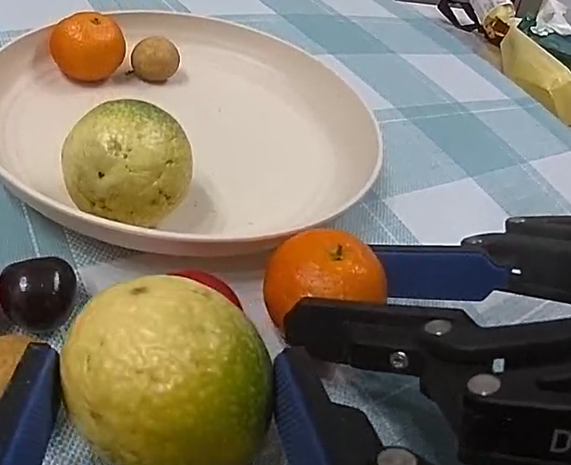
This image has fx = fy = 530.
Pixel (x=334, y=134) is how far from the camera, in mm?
About 277 mm

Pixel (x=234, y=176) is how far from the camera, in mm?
About 241 mm

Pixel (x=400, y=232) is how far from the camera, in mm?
About 249 mm

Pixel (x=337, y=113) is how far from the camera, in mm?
About 282 mm

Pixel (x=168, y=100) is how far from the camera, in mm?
About 273 mm

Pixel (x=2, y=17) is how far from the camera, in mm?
About 315 mm

